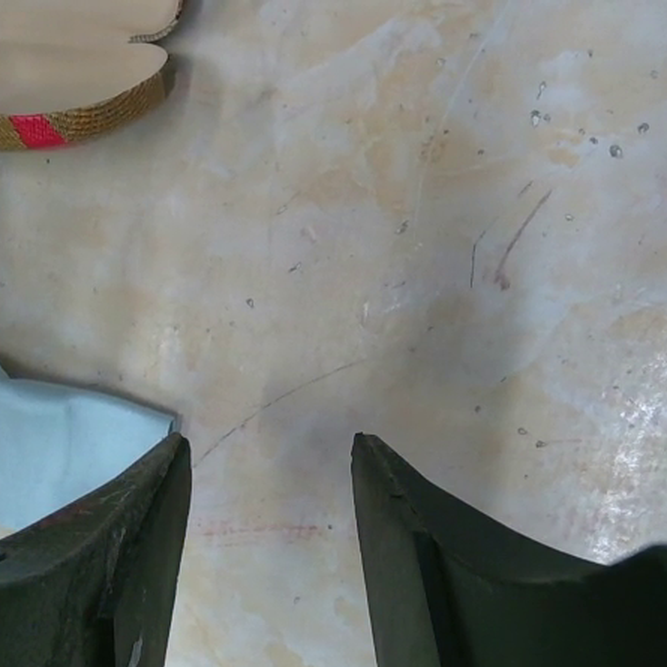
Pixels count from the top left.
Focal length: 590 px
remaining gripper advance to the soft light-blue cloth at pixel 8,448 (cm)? Estimated 3.4 cm.
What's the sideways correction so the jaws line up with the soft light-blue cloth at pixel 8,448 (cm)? 9.9 cm left to line up with the soft light-blue cloth at pixel 8,448.
